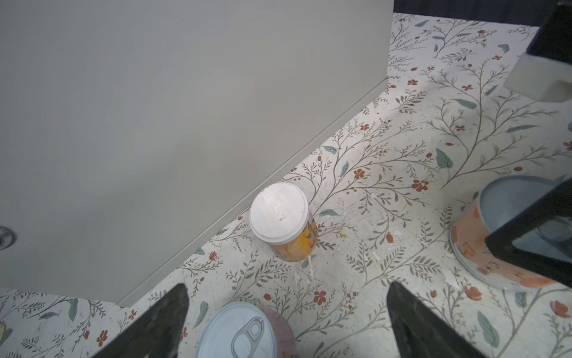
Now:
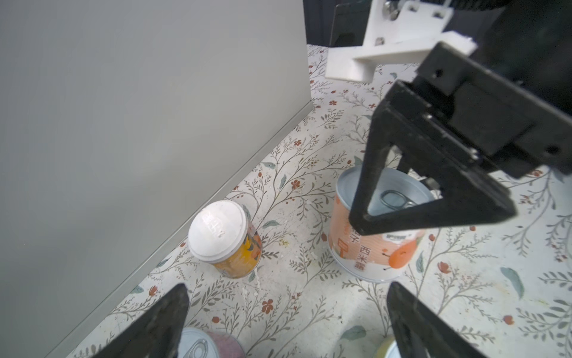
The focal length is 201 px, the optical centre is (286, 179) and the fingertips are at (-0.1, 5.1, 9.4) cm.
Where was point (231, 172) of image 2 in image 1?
[290, 154]
